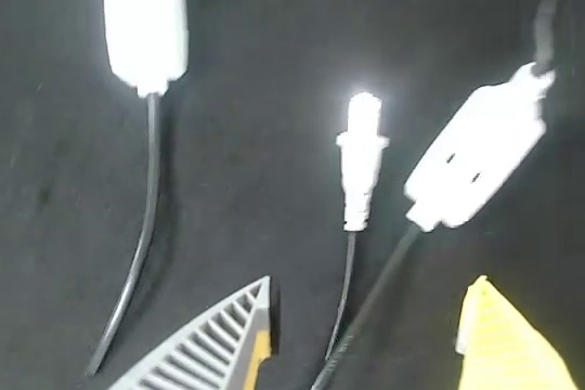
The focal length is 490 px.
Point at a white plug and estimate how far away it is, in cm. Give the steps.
Pixel: (498, 126)
Edges: (418, 224), (538, 76)
Apparent size = sqrt((538 - 418)^2 + (224 - 76)^2) = 191 px
Physical size ≈ 7.2 cm
Depth = focal length * physical size / apparent size = 490 * 7.2 / 191 = 18.5 cm
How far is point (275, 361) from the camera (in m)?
0.207
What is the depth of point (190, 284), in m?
0.215
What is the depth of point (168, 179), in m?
0.222
